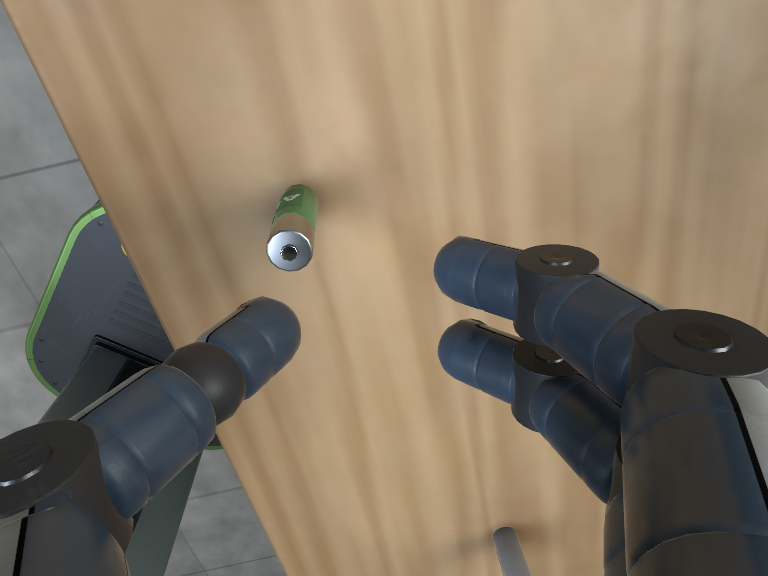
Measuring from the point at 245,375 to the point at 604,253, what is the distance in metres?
0.17

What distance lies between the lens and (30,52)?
0.16m

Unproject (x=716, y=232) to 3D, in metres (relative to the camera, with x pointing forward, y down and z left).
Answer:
(0.216, -0.024, -0.143)

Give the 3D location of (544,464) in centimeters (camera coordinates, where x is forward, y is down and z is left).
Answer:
(27.3, 9.6, -8.7)

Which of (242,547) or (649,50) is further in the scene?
(242,547)

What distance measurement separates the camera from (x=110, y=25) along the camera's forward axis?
0.16 m

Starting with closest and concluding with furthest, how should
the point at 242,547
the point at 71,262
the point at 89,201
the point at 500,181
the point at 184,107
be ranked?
the point at 184,107
the point at 500,181
the point at 71,262
the point at 89,201
the point at 242,547

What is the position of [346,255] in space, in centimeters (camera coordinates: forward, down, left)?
(20.6, -1.3, 1.5)

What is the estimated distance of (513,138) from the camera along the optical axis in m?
0.19

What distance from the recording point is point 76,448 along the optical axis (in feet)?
0.26

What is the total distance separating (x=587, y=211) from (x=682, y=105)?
5.0 cm

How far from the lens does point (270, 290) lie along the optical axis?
0.21 m

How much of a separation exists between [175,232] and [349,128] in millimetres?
79

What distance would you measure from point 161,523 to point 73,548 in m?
0.79

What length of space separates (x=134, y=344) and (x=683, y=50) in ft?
3.23

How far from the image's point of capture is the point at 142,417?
0.09 m

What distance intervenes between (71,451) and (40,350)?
41.46 inches

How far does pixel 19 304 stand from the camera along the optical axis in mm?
1172

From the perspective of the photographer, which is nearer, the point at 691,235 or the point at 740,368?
the point at 740,368

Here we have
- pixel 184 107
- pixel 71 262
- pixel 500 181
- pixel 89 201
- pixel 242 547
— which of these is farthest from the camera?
pixel 242 547

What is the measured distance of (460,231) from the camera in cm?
20.6

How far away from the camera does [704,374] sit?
65 mm
